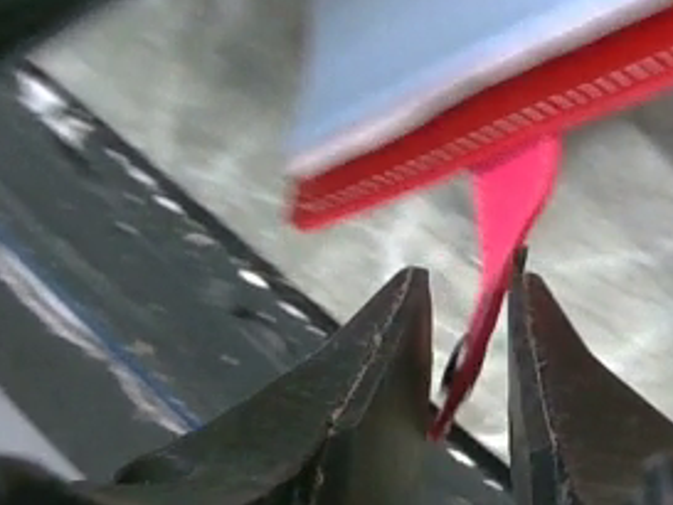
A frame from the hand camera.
**I wonder if the spot at pixel (570, 163) is further away from the camera than the spot at pixel (637, 11).
A) Yes
B) No**
A)

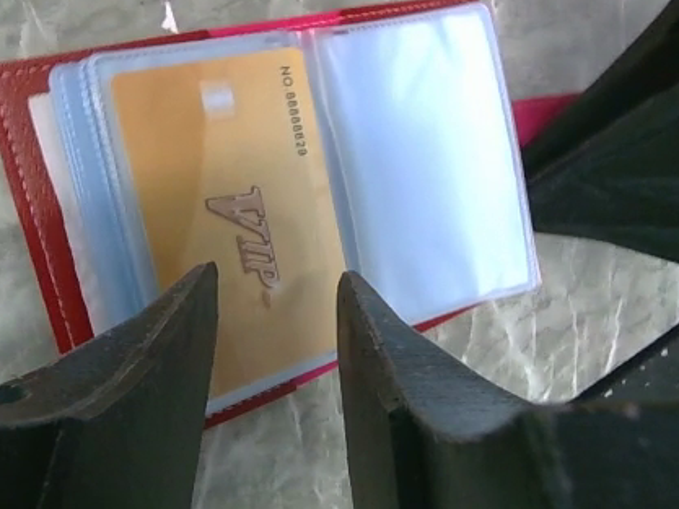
**I wonder if the spot at pixel (479, 207) is further away from the camera than the spot at pixel (90, 221).
A) Yes
B) No**
A)

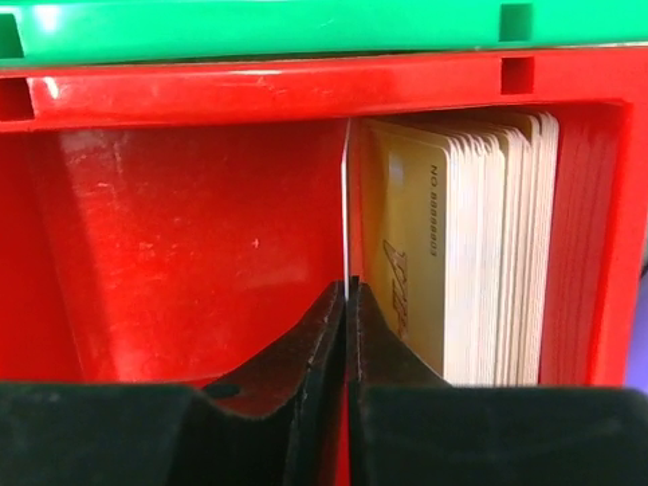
**I wonder if the spot at pixel (99, 332) is further away from the camera than the spot at pixel (455, 77).
A) Yes
B) No**
A)

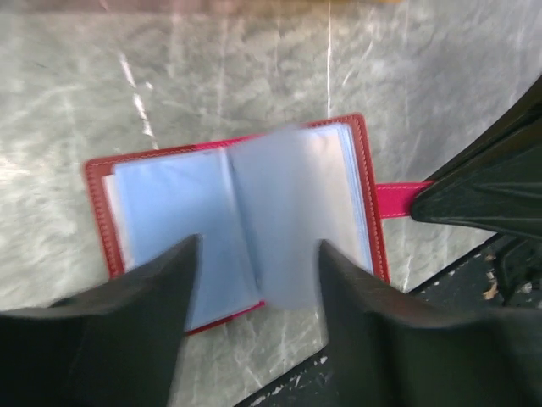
**I wonder if the spot at pixel (306, 14) is further away from the camera than the spot at pixel (43, 282).
A) No
B) Yes**
B)

